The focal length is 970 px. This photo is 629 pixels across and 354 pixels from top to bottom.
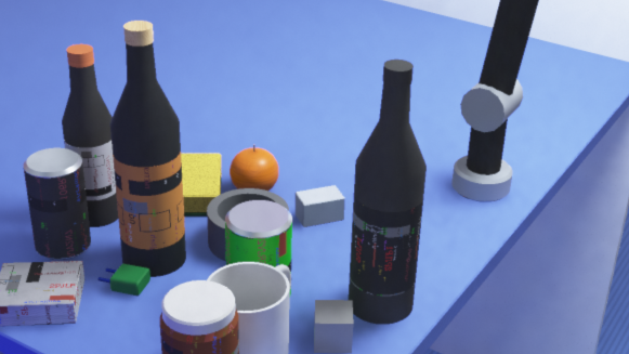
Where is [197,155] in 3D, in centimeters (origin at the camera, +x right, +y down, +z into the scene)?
(-16.1, -3.0, 135.1)

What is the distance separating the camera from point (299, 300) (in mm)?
1129

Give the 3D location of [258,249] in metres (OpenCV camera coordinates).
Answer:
(-0.061, 0.079, 1.058)

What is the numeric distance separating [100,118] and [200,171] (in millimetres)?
177

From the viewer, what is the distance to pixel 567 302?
206.3 centimetres

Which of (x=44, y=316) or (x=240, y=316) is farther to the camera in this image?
(x=44, y=316)

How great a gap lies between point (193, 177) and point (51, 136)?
0.280 meters

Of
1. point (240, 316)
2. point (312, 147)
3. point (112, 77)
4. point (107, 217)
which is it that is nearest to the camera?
point (240, 316)

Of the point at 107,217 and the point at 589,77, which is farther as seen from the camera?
the point at 589,77

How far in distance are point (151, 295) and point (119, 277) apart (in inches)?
1.60

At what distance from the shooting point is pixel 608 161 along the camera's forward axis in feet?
6.137

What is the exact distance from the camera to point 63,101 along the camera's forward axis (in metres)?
1.556

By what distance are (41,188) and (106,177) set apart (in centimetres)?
10.6

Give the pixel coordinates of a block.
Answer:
(319, 206)

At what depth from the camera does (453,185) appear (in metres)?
1.349

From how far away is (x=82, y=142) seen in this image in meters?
1.188

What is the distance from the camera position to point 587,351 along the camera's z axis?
2.088 meters

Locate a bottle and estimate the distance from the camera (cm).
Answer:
(147, 162), 108.4 cm

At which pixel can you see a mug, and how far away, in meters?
(263, 324), 0.984 meters

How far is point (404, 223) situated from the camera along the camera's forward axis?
1.029 metres
